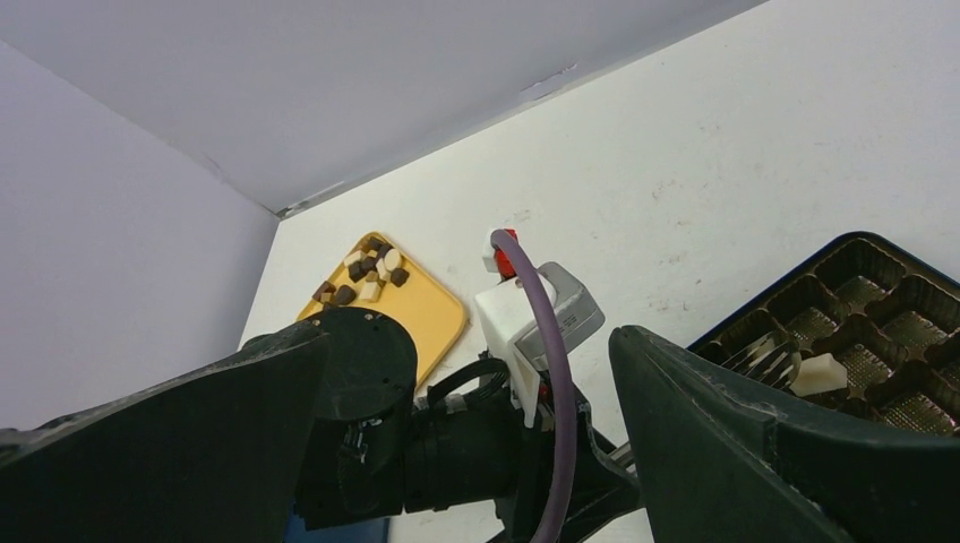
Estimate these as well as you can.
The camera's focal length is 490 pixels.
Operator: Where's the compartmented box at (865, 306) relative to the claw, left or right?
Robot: right
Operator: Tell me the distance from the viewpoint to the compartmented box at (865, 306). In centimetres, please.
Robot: 36
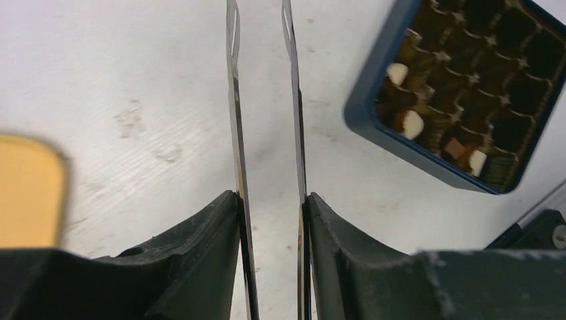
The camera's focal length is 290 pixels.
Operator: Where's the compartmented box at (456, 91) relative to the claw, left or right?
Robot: right
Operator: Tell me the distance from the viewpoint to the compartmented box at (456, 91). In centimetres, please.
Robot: 29
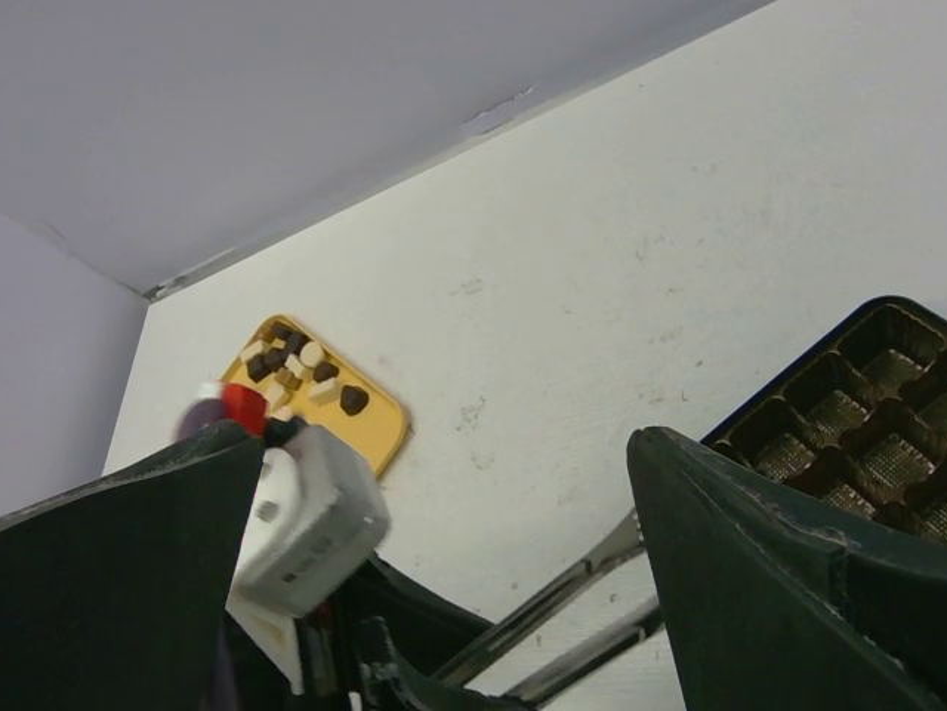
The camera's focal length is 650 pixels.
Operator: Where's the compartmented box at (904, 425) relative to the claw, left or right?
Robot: right
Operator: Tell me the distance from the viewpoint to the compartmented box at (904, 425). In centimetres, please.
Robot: 38
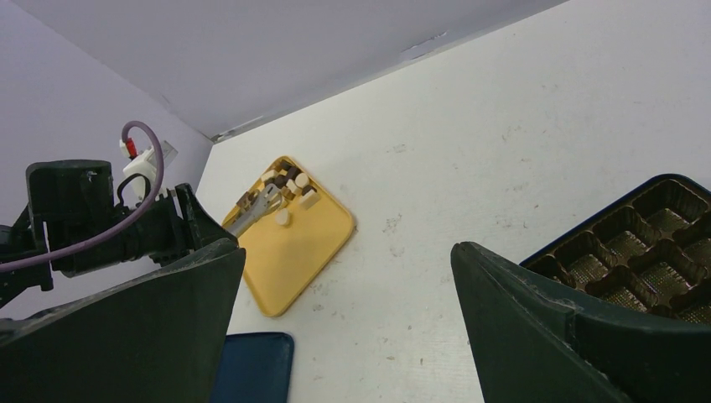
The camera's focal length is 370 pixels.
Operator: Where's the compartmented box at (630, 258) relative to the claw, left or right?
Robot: right
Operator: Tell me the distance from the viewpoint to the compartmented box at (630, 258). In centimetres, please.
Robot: 34
